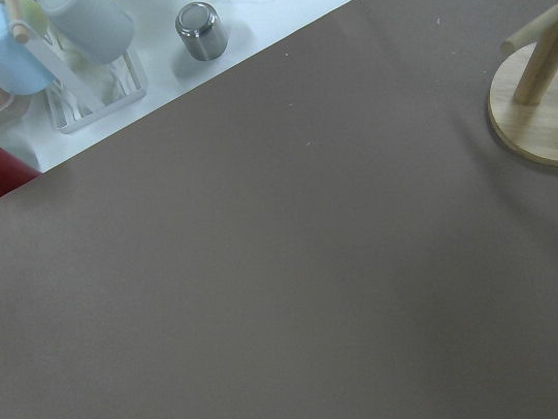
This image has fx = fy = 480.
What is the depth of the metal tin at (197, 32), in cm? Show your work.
Actual size ~ 5.3 cm
Opposite edges: (183, 40), (219, 22)
Apparent size = sqrt((219 - 183)**2 + (40 - 22)**2) = 40 px
Depth = focal length * actual size / apparent size = 480 * 5.3 / 40 = 63.6 cm
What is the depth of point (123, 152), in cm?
51.8
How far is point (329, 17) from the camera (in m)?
0.522
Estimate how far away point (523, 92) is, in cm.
43.3
